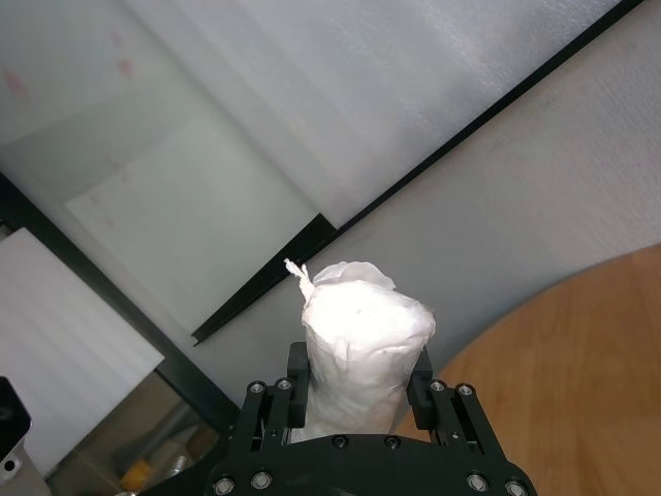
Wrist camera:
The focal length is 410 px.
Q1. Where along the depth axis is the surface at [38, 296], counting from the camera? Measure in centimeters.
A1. ~196 centimetres.

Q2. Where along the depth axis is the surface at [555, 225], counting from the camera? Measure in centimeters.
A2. ~53 centimetres.

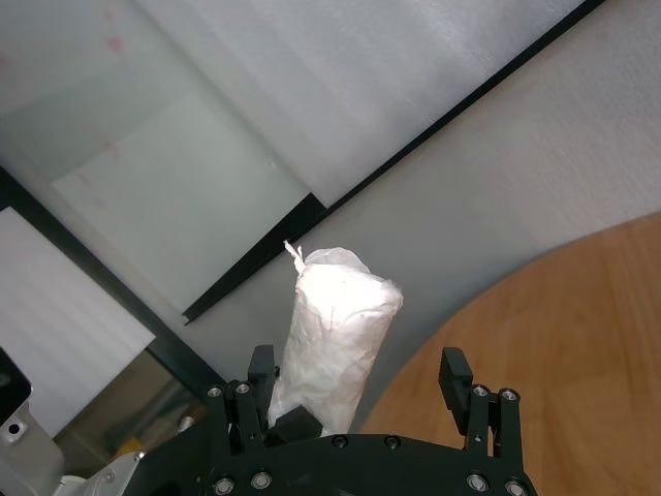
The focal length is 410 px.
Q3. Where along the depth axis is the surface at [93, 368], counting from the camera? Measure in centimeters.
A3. ~204 centimetres.

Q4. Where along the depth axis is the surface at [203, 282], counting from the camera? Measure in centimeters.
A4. ~147 centimetres.

